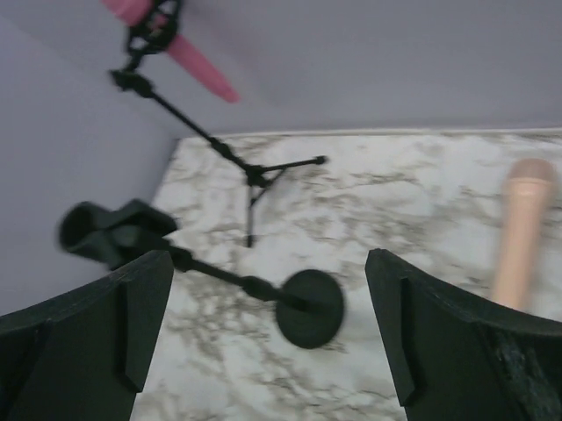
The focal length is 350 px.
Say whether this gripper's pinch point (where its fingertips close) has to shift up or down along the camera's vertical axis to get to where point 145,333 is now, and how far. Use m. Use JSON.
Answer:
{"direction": "down", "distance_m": 0.023}

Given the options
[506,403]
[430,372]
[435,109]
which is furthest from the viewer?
[435,109]

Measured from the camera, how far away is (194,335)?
58.7 centimetres

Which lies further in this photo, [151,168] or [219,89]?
[151,168]

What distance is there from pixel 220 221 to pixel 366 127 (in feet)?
1.034

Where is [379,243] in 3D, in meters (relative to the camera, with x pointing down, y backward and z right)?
(0.043, -0.477, 0.133)

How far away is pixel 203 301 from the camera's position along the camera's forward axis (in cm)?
60.6

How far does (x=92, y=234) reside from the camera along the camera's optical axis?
25.0 centimetres

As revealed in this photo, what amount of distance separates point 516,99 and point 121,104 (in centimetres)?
75.0

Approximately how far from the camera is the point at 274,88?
557 mm

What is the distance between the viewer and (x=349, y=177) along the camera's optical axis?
1.794 feet

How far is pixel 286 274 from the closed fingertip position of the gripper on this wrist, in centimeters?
39.5

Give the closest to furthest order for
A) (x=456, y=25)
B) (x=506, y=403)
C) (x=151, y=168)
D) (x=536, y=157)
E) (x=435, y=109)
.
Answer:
(x=506, y=403) < (x=456, y=25) < (x=536, y=157) < (x=435, y=109) < (x=151, y=168)

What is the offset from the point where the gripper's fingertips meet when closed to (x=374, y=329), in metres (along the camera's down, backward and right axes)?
(0.129, -0.287, 0.122)

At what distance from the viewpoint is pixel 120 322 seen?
0.332 ft

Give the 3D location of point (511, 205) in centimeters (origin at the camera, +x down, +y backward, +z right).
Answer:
(-0.8, -38.1, 25.5)

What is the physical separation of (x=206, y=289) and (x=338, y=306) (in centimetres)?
25.9

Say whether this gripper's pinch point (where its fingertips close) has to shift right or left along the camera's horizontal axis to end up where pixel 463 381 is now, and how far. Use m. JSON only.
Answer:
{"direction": "right", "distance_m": 0.044}

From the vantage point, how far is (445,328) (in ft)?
0.259

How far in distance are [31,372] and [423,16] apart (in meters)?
0.414

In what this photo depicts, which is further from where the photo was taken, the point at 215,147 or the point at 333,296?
the point at 215,147

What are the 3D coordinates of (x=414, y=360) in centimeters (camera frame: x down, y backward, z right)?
(4.2, -9.7, 3.7)

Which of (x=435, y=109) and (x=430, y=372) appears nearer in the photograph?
(x=430, y=372)

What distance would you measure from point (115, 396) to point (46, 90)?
75.0 centimetres

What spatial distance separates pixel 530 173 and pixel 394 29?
21.7cm

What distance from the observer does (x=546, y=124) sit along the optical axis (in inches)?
16.60

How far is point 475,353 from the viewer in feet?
0.219
